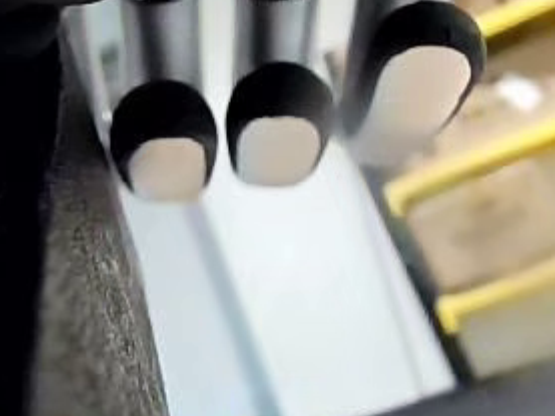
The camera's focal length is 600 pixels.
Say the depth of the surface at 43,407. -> Close to 6.4 cm.
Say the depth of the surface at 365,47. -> Close to 11.1 cm.
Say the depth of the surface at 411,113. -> Close to 11.7 cm.
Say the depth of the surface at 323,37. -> Close to 12.2 cm.
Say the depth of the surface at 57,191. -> Close to 8.7 cm.
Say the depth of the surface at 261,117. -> Close to 11.5 cm.
